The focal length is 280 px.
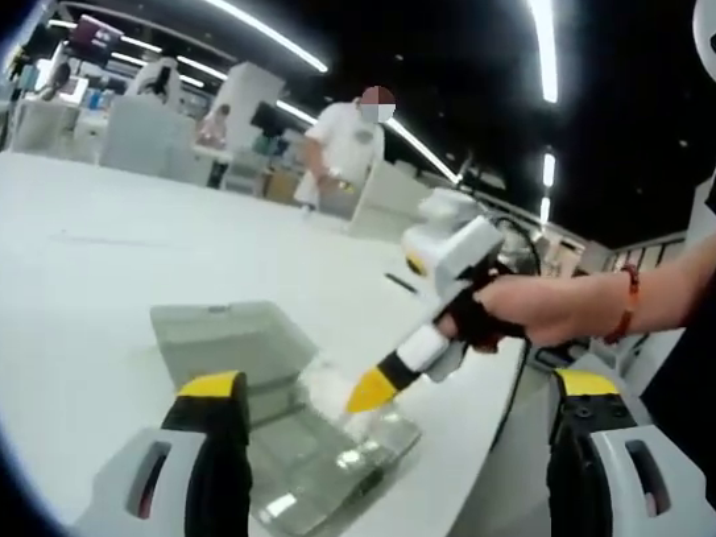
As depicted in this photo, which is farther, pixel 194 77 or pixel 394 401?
pixel 194 77

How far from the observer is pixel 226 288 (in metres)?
0.415

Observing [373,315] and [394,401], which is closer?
[394,401]

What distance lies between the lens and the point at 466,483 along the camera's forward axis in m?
0.211

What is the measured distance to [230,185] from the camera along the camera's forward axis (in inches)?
108.88

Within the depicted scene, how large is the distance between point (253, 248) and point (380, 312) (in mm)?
323

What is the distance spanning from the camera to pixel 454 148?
4.603 metres

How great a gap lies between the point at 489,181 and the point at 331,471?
5.338 metres

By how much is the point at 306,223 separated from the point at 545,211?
17.334 ft

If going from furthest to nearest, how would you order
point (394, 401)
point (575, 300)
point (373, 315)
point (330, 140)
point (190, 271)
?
point (330, 140), point (373, 315), point (190, 271), point (394, 401), point (575, 300)

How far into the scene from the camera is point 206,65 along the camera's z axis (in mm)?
3579

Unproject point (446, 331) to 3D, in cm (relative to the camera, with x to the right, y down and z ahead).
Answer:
(5.9, 4.4, 18.2)

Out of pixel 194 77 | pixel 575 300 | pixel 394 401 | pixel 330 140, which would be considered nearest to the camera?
pixel 575 300

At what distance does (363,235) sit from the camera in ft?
4.312

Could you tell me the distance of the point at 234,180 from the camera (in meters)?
2.769

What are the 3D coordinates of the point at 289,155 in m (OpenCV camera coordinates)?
(-1.172, -1.838, 4.270)

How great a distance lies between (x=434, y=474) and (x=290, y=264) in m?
0.517

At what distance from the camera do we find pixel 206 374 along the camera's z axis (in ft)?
0.683

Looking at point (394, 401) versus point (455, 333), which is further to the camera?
point (394, 401)

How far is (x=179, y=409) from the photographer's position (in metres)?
0.065

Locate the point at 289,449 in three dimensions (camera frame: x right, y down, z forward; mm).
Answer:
(-65, 157, 203)

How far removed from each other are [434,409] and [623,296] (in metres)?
0.267

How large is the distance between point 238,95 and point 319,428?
17.627ft
